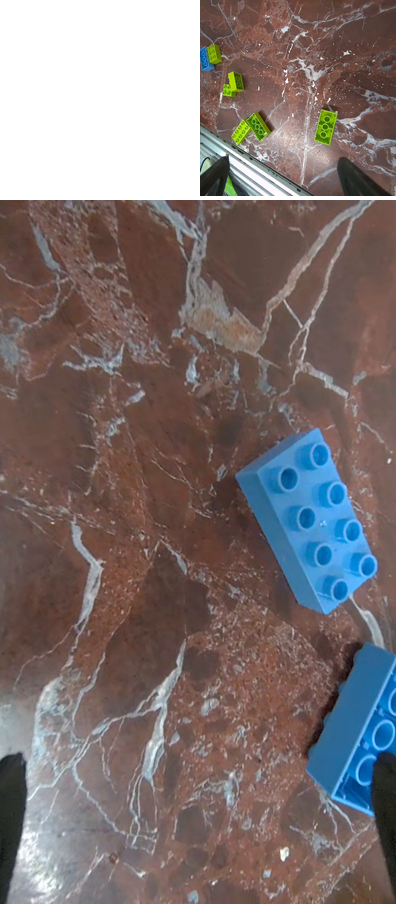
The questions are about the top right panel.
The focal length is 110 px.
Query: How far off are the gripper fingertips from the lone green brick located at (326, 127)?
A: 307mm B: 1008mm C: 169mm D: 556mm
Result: C
